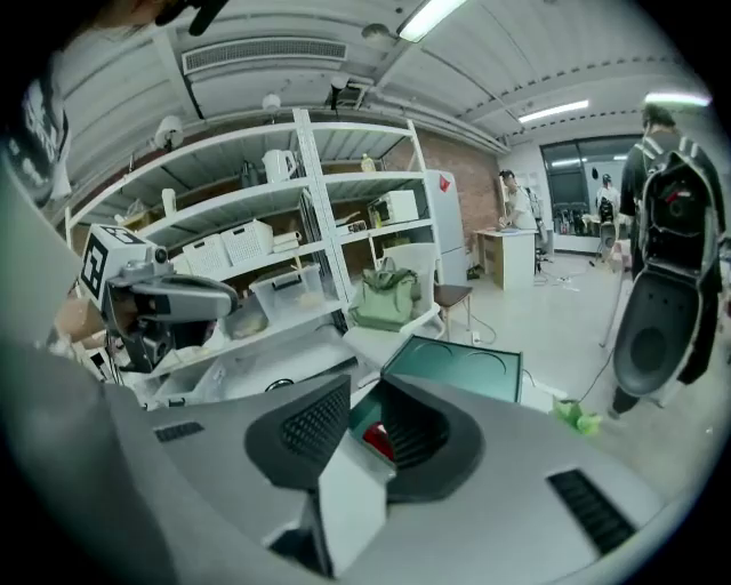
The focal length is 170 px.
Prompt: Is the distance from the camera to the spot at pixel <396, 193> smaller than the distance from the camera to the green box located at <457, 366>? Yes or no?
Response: no

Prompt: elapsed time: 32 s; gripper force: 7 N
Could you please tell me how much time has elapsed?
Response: The elapsed time is 32 seconds.

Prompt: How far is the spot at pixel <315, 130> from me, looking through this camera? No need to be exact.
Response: Its depth is about 0.9 meters.

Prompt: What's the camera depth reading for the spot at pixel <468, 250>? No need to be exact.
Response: 2.6 meters or so.

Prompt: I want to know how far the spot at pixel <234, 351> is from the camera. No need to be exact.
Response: It's roughly 1.3 meters from the lens.

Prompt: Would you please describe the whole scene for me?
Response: This is a wide fisheye view of an indoor workspace, with a gripper's dark fingers in the foreground. White metal shelves holding baskets, bins and a kettle stand against a brick wall, with a bag on a chair in front of them. On the right, a person wears a large open backpack, and other people are further back in the room.

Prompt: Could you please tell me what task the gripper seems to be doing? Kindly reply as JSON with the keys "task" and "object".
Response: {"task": "handling an object between the gripper's fingers, possibly picking it up or placing it", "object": "a small item with a red part, not clearly identifiable"}

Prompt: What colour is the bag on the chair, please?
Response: The bag on the chair is green.

